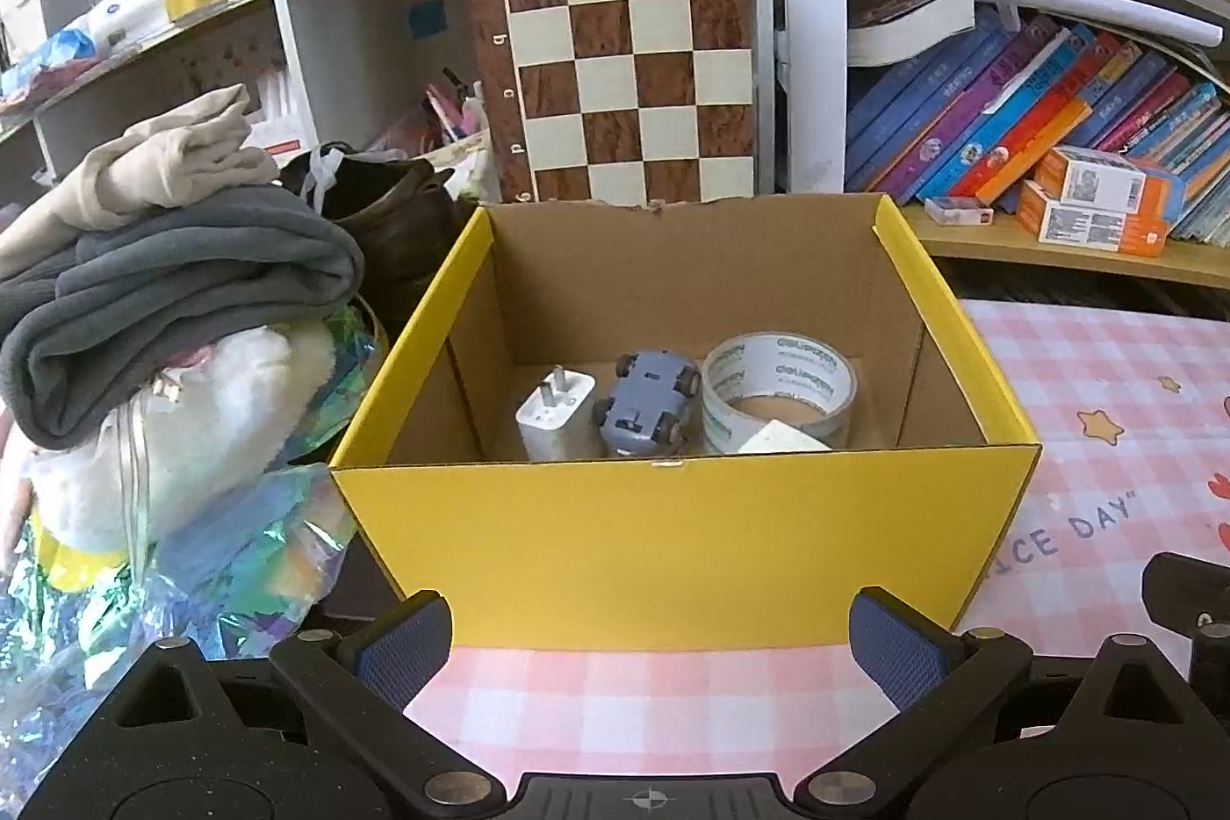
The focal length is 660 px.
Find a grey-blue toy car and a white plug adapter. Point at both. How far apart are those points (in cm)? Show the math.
Grey-blue toy car: pixel (648, 405), depth ≈ 33.2 cm
White plug adapter: pixel (556, 413), depth ≈ 31.6 cm
Gap across the image ≈ 4.5 cm
Depth gap = 33.2 − 31.6 = 1.6 cm
Total distance = √(gap across the image² + depth gap²) = √(4.5² + 1.6²) = 4.8 cm
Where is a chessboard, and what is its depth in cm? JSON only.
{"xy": [626, 69], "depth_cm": 30.5}
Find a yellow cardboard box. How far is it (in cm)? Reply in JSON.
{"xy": [679, 543], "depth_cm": 21.9}
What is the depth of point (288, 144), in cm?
53.0
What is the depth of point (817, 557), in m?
0.22
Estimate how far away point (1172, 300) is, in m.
0.61
